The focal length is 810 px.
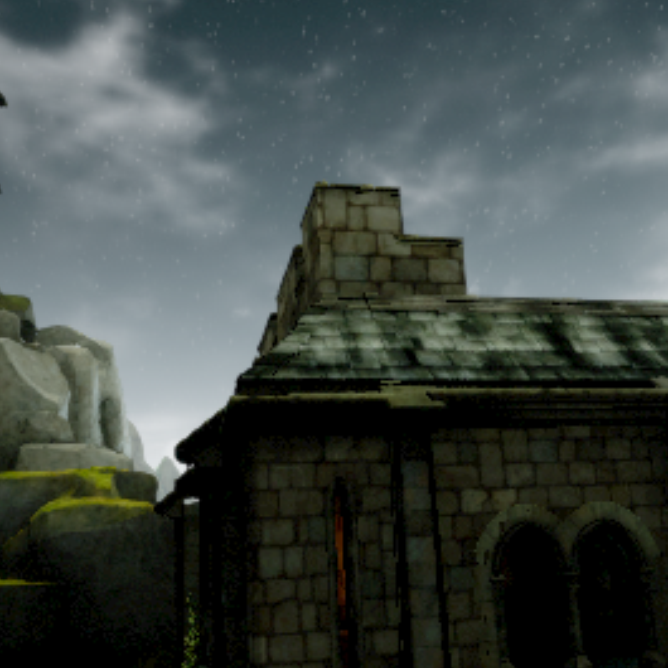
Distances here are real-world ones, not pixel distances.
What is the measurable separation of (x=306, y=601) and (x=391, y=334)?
3758 mm

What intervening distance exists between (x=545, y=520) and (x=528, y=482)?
1.63 feet

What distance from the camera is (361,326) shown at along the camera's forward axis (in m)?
11.0

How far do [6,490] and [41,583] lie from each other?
12.0 feet

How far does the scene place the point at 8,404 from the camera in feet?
98.2

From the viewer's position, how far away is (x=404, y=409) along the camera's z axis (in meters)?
9.36

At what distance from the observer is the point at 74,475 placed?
927 inches

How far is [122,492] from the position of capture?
24856mm

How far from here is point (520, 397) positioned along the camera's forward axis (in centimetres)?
979

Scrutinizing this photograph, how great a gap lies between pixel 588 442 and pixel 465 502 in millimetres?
1865

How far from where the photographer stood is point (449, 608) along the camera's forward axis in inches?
359

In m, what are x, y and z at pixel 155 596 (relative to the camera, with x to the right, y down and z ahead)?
(-4.55, 6.82, 20.74)

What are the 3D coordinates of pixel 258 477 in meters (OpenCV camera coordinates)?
(-0.84, 1.69, 9.30)

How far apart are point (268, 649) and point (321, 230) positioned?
5.94 metres

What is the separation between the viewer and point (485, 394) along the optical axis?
383 inches

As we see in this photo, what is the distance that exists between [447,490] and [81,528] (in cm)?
1475

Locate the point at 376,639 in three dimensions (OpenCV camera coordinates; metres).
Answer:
(0.51, 3.48, 9.00)

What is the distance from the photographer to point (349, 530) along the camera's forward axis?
934cm
